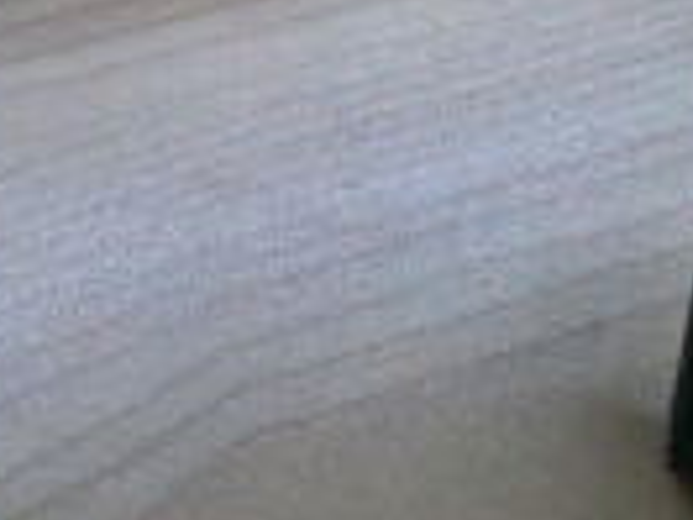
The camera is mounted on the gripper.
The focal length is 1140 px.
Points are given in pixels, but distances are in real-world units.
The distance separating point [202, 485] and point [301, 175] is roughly 1.3 inches.
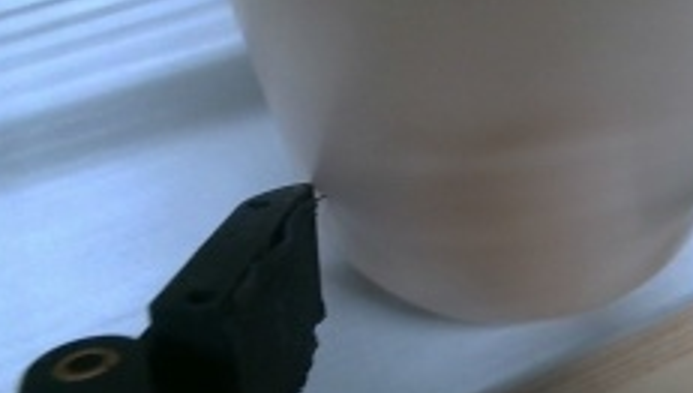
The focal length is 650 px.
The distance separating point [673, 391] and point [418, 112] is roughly 3.5 inches.
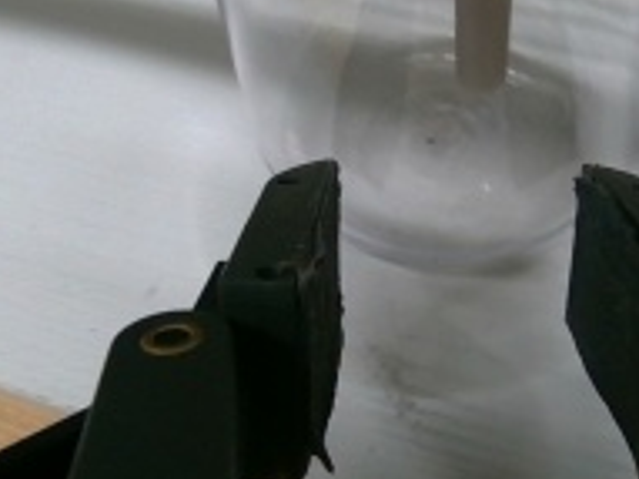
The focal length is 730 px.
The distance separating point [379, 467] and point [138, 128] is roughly 3.5 inches.
